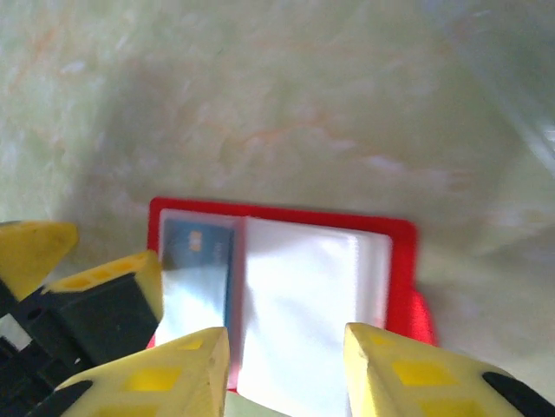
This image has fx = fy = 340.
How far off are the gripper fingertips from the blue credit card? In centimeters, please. 10.8 centimetres
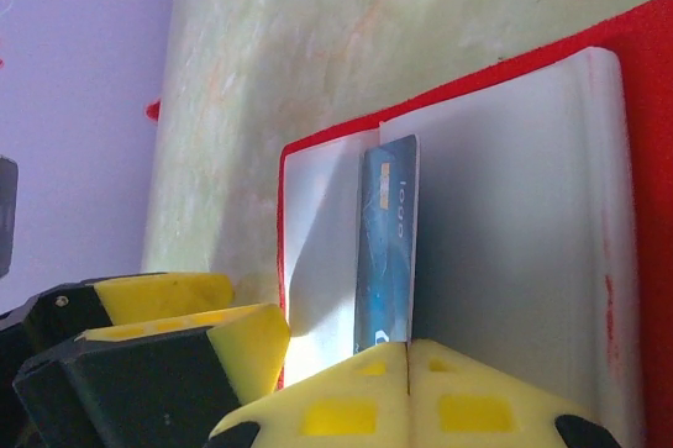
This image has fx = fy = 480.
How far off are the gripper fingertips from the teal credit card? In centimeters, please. 4.4 centimetres
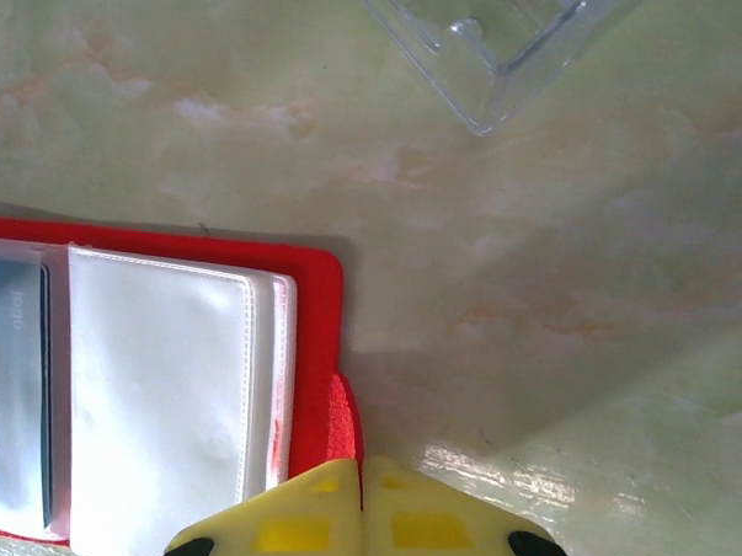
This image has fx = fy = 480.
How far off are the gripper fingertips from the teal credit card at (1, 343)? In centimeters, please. 12.3 centimetres
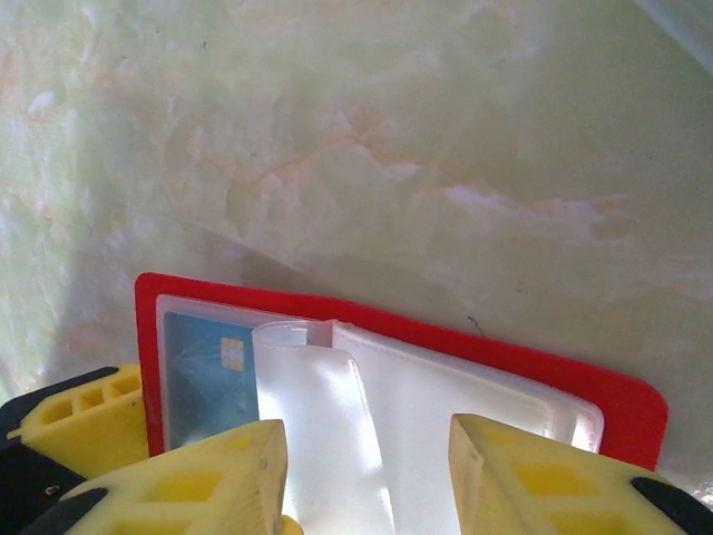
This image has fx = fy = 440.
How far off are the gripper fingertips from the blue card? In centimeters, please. 7.5 centimetres
